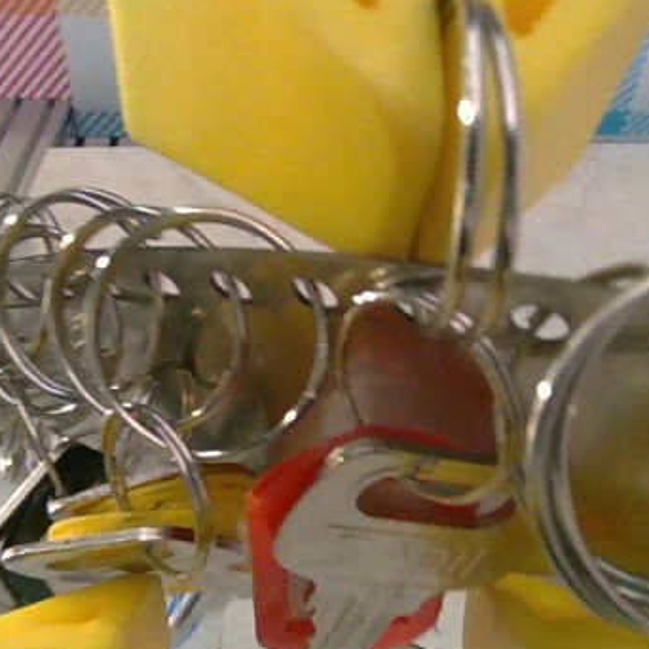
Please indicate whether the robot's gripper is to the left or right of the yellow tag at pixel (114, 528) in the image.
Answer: right
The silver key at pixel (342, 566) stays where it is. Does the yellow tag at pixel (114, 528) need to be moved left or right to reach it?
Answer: right
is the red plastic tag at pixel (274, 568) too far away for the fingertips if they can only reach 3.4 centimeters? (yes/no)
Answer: No.
